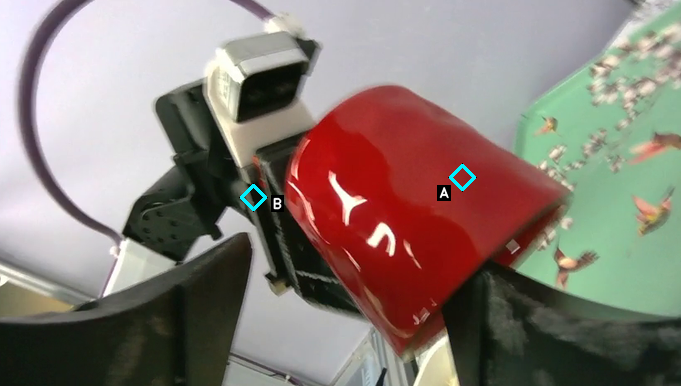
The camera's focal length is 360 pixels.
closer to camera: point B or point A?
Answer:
Point A.
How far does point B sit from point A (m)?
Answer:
About 0.137 m.
